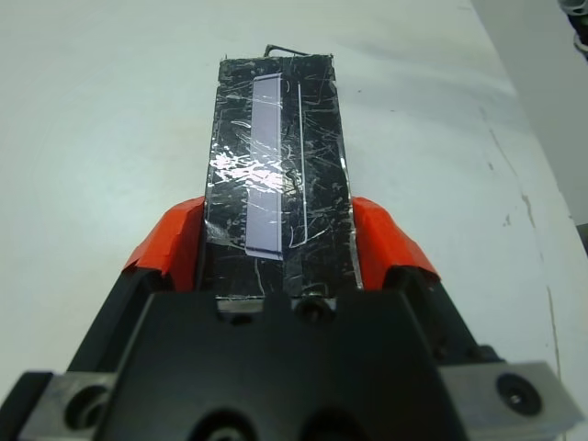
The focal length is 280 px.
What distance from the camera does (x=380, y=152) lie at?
0.194m

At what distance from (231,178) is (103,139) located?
9.4 cm

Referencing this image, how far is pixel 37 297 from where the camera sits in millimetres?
113

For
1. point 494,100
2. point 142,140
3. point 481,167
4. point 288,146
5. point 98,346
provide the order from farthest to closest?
point 494,100, point 481,167, point 142,140, point 288,146, point 98,346

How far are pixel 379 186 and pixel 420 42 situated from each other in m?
0.224

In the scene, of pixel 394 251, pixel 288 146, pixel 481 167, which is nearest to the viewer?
pixel 394 251

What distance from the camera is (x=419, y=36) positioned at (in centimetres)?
30.0

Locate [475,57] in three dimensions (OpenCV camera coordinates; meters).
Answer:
(0.219, -0.191, 0.299)

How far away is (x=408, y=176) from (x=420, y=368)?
6.51 inches

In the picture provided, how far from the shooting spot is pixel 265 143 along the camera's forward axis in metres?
0.128

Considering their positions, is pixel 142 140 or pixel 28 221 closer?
pixel 28 221

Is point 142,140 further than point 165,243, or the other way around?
point 142,140

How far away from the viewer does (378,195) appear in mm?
173

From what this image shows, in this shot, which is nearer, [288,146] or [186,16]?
[288,146]

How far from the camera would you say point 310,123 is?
0.432ft

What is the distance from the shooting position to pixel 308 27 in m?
0.269

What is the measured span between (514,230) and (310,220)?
15.5cm

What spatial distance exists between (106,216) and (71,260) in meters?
0.025

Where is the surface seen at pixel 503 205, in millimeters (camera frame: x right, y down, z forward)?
(155, -18, 188)

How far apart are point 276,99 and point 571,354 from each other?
205mm

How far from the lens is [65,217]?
0.433 feet

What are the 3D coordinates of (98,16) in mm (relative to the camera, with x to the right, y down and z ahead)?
(-147, -177, 223)

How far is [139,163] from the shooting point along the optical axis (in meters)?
0.155
